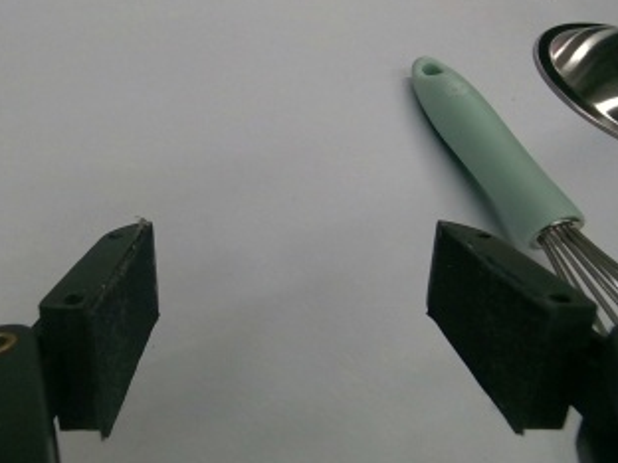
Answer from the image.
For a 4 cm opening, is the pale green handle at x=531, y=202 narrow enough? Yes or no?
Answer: yes
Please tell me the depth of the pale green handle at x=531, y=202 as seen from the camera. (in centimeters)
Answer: 16.4 cm
